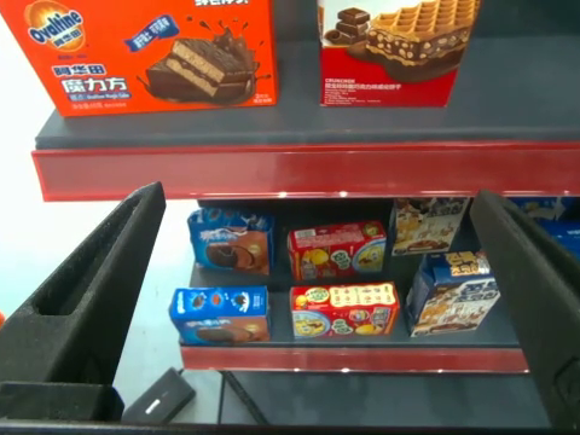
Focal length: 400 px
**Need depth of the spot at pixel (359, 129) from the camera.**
0.285 m

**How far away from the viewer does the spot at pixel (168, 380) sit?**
1.015 m

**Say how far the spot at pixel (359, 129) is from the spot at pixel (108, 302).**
0.229 m

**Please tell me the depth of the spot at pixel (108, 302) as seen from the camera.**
0.090 m

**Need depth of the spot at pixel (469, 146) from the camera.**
0.277 m

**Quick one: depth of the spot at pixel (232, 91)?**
0.294 m

